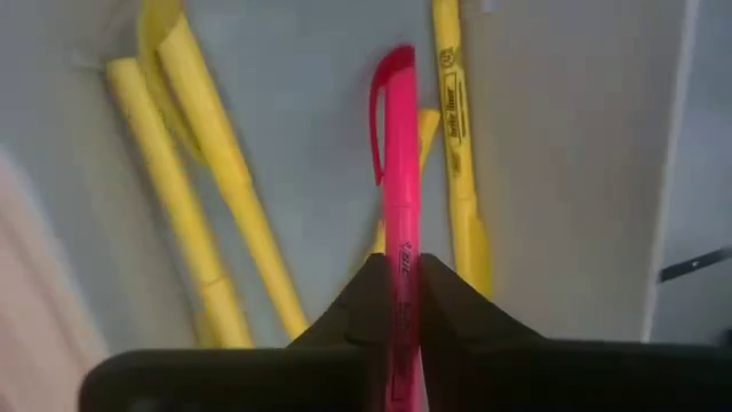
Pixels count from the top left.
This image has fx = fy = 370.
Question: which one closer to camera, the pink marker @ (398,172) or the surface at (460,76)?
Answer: Of the two, the pink marker @ (398,172) and the surface at (460,76), the one nearest the camera is the pink marker @ (398,172).

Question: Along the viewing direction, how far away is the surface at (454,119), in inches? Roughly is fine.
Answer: In camera coordinates, the surface at (454,119) has a depth of 6 in.

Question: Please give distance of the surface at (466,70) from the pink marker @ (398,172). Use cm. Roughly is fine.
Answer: The actual distance between the surface at (466,70) and the pink marker @ (398,172) is close to 6 cm.

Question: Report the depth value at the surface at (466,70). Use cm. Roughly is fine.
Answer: The surface at (466,70) sits 14 cm from the camera.

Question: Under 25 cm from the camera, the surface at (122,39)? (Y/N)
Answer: Y

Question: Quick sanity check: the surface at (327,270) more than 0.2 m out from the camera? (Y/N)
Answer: N

